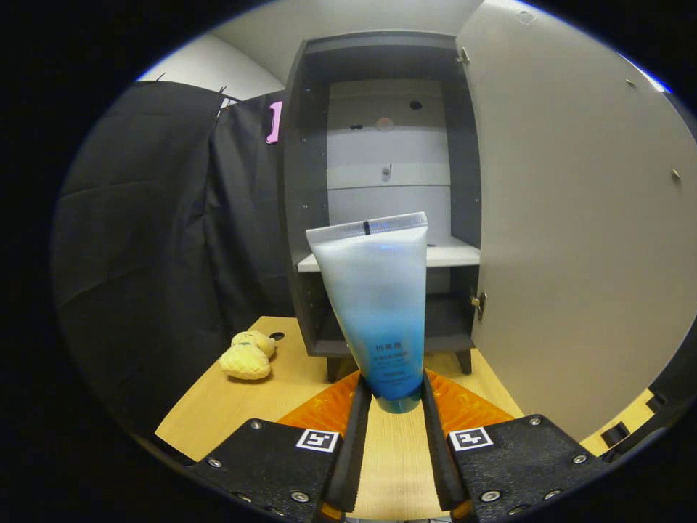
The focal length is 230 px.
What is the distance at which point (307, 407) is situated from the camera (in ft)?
0.305

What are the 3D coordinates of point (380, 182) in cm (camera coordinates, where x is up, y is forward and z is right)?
(25.2, 61.5, 8.0)

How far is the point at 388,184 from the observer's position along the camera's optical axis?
0.611m

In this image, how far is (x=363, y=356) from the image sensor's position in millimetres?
100

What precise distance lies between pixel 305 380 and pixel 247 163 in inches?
36.40

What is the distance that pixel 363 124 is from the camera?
57.1 centimetres

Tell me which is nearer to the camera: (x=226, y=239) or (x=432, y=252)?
(x=432, y=252)

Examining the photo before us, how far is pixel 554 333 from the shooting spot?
174 mm

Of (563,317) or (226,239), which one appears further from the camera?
(226,239)

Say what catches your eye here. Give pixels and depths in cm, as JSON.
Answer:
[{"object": "small yellow plush toy", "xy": [248, 356], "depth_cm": 48.4}, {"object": "squeeze tube", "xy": [377, 305], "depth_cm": 8.8}, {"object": "cabinet", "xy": [306, 218], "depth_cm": 46.9}, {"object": "pale shelf", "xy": [454, 256], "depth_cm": 38.4}]

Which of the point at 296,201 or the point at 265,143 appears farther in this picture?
the point at 265,143

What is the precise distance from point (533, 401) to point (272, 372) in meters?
0.574

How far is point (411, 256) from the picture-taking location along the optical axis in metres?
0.083

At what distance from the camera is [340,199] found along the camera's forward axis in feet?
2.096

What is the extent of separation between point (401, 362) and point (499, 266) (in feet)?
0.972

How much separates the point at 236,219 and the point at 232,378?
0.667 meters

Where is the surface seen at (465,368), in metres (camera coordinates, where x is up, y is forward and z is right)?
(-0.290, 0.439, 0.258)

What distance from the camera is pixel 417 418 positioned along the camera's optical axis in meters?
0.340
